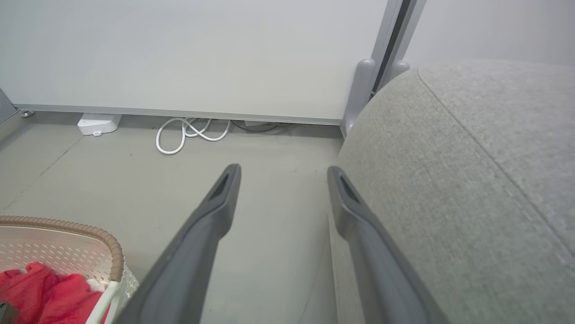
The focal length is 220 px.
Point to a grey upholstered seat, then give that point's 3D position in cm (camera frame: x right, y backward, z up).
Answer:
(471, 189), at (10.0, -11.5, -1.6)

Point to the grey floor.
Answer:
(269,153)

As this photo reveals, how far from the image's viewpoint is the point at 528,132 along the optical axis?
0.382 feet

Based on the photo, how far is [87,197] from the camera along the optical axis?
18.44 inches

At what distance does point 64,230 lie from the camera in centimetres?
25.9

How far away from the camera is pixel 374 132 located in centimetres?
21.5

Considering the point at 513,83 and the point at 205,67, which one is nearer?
the point at 513,83

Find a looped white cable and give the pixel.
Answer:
(193, 130)

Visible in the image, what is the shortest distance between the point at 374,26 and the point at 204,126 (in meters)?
0.511

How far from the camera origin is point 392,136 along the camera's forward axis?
0.613 ft

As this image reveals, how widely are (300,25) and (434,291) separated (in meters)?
0.481

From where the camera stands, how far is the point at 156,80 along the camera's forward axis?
0.529 m

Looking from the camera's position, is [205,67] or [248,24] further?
[205,67]

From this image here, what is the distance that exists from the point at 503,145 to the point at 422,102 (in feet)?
0.237

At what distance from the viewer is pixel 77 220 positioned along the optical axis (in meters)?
0.429

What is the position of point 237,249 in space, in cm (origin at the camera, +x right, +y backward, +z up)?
(-9.1, -41.2, -16.9)

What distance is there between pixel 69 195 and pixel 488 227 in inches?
27.11

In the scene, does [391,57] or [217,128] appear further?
[217,128]

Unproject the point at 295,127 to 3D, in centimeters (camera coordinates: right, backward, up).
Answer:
(3.1, -70.1, 10.2)

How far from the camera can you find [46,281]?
301mm
